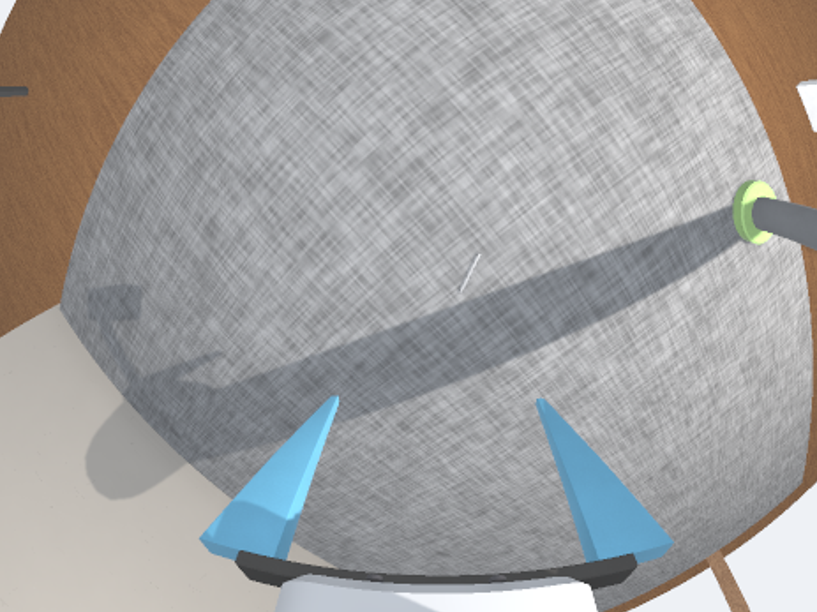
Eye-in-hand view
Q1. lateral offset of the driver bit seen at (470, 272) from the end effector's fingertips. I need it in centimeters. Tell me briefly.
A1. Best guess: 3.5 cm to the right.

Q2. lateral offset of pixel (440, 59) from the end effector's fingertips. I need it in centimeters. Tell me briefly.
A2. Best guess: 0.2 cm to the right.

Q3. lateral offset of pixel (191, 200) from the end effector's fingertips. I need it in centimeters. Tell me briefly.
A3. Best guess: 32.0 cm to the left.

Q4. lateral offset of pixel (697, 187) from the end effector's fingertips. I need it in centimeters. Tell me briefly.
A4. Best guess: 32.6 cm to the right.

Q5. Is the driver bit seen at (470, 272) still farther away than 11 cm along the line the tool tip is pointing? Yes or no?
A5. yes

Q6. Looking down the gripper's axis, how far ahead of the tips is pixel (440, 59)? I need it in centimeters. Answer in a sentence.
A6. I'd say 23.7 cm.

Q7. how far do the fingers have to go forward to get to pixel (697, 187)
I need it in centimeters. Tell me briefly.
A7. 22.8 cm more.

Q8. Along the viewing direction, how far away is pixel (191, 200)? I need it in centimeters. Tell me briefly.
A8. Roughly 34.5 cm from the viewpoint.

